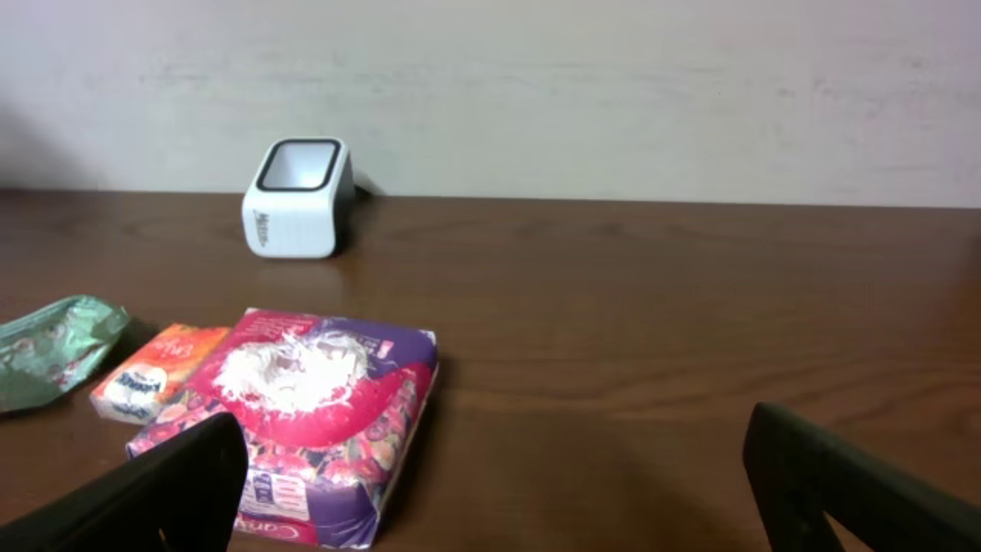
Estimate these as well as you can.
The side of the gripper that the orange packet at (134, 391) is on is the left.
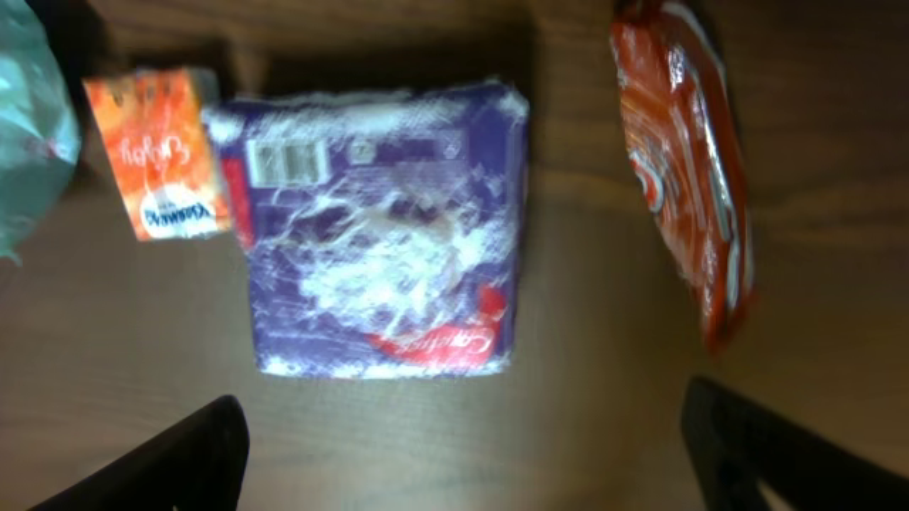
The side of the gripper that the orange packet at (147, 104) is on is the left.
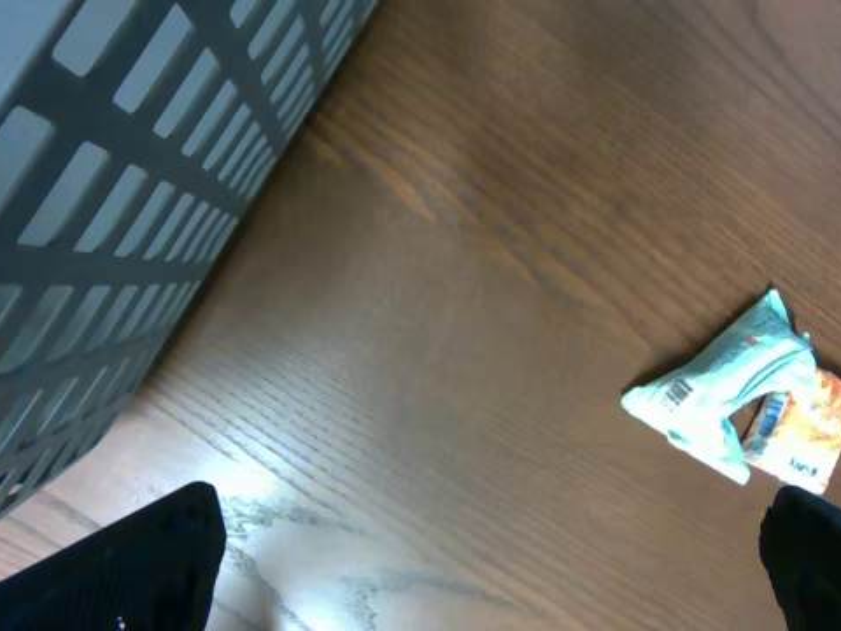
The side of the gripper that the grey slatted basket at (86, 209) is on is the left.
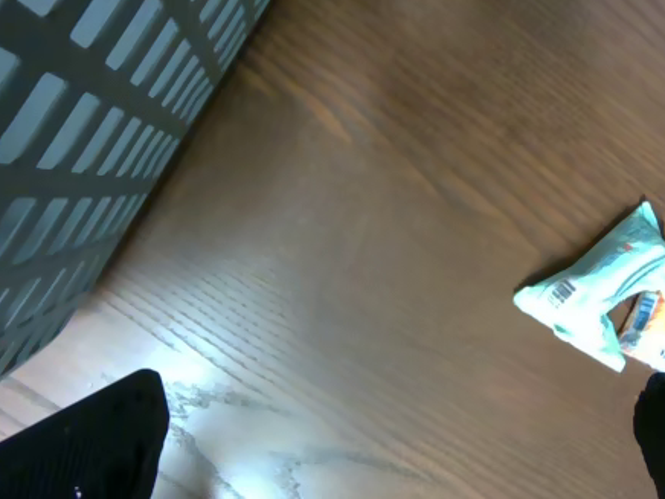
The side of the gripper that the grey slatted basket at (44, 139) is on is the left.
